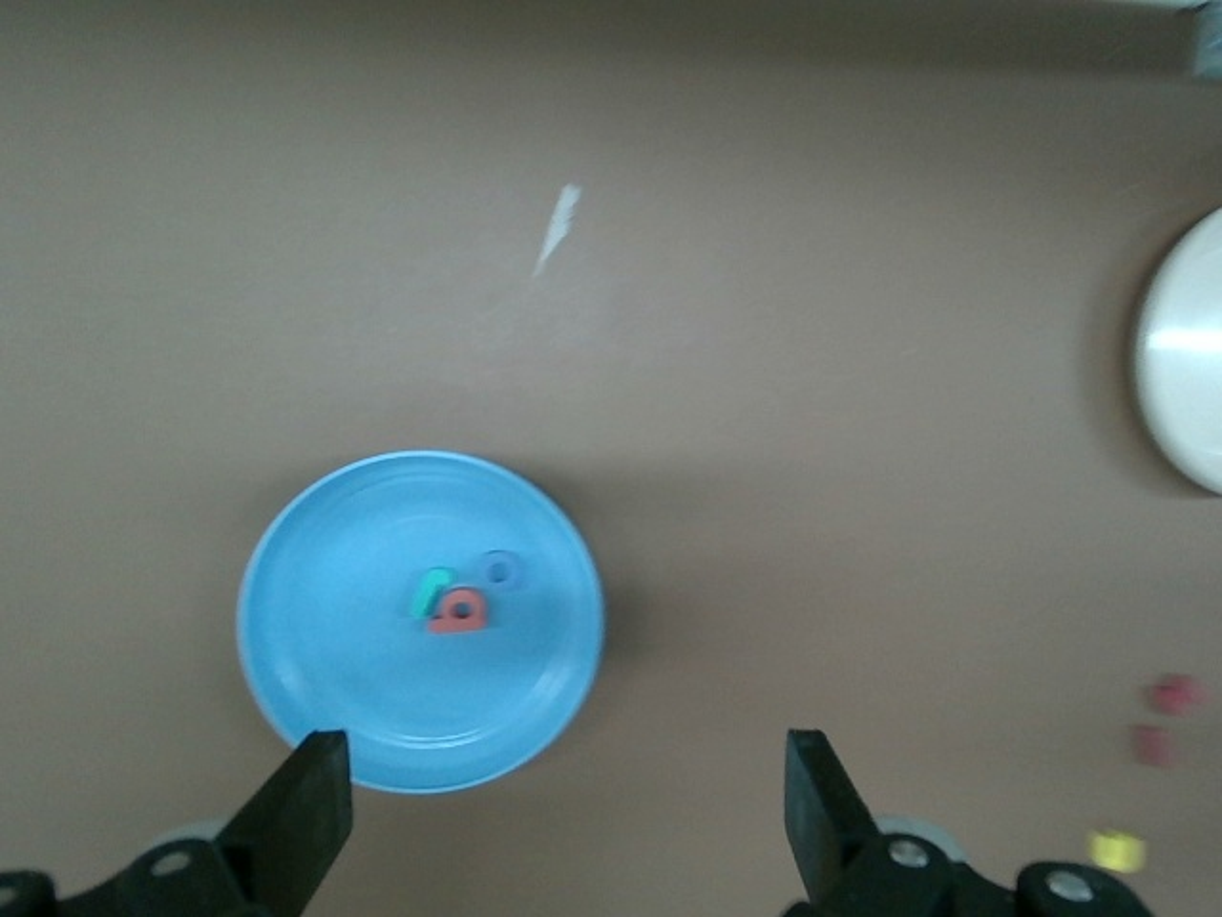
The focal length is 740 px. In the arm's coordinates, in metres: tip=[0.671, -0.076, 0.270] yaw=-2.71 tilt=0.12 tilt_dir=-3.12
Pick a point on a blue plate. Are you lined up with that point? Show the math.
Blue plate: at (304, 574)
Spot straight below the gripper: (549, 516)
Gap right in the image: about -0.140 m
Gap up in the image: about -0.030 m
Image right, in the arm's axes = (cos(yaw), sin(yaw)) = (cos(-2.71), sin(-2.71)) = (-0.908, -0.418)
Image up, in the arm's axes = (-sin(yaw), cos(yaw)) = (0.418, -0.908)
Move = gap right * image right + gap up * image up = -0.140 * (-0.908, -0.418) + (-0.030) * (0.418, -0.908) = (0.115, 0.086) m
Goal = tip + move = (0.671, -0.076) + (0.115, 0.086) = (0.786, 0.010) m
Length of the move = sqrt(0.115^2 + 0.086^2) = 0.144 m
Lined up (within 0.02 m)? 0.144 >= 0.02, so no
